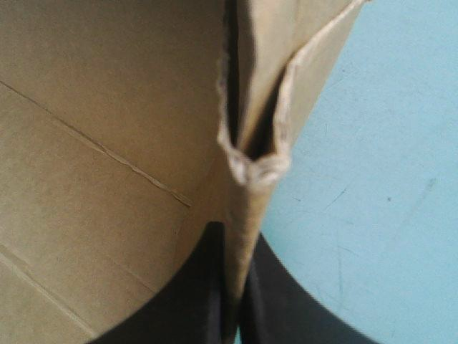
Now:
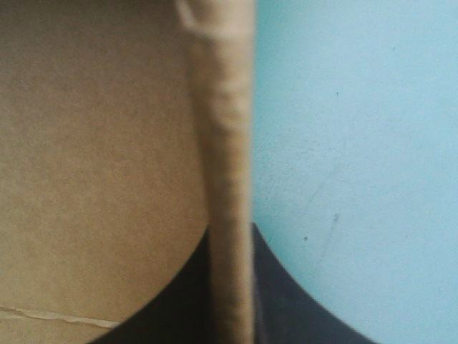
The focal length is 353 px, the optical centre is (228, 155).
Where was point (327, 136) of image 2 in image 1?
[437, 75]
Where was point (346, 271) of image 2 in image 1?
[423, 245]
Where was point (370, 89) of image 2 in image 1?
out of view
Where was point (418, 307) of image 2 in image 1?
out of view
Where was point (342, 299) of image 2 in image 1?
[411, 276]
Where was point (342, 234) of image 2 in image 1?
[428, 201]
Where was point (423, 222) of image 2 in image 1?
out of view
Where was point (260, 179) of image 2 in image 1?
[339, 109]
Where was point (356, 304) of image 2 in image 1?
[427, 285]
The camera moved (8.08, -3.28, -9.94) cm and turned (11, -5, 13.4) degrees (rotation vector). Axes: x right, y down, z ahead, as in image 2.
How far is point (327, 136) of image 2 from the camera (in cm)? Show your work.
Match in image 1: (437, 75)
Lens distortion: small
With the camera's turn undone = (437, 75) rotated by (-11, 5, -13.4) degrees = (454, 91)
Shift in x = 454 - 327 = 127 px
Pixels from centre = 454 - 228 = 226 px
Depth = (focal length * move right - pixels from centre * move ahead) / shift = (353 * 8.08 - 226 * (-9.94)) / 127 = (2852.24 - (-2246.44)) / 127 = 5098.68 / 127 = 40.1 cm
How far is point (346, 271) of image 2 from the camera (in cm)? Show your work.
Match in image 1: (423, 245)
Lens distortion: small
With the camera's turn undone = (423, 245) rotated by (-11, 5, -13.4) degrees = (505, 270)
Shift in x = 505 - 346 = 159 px
Pixels from centre = 505 - 228 = 277 px
Depth = (focal length * move right - pixels from centre * move ahead) / shift = (353 * 8.08 - 277 * (-9.94)) / 159 = (2852.24 - (-2753.38)) / 159 = 5605.62 / 159 = 35.3 cm
